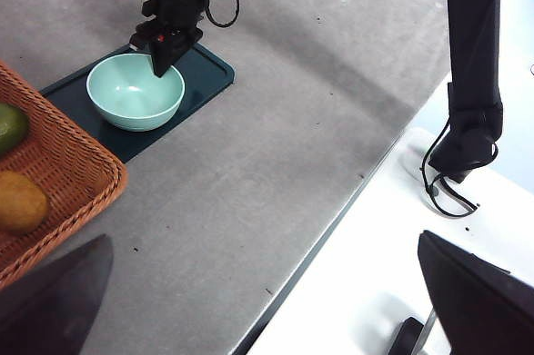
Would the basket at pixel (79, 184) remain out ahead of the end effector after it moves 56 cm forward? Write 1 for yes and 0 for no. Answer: 0
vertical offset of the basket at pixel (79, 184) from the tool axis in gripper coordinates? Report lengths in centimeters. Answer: down: 14.7 cm
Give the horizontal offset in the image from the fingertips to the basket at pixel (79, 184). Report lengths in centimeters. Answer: left: 22.5 cm
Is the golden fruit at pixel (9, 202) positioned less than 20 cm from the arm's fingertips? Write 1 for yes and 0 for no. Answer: 0
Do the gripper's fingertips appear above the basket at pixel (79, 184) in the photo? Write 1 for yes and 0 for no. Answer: 0
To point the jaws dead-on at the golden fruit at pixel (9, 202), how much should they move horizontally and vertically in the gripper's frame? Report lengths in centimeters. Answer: left: 26.3 cm, down: 13.2 cm
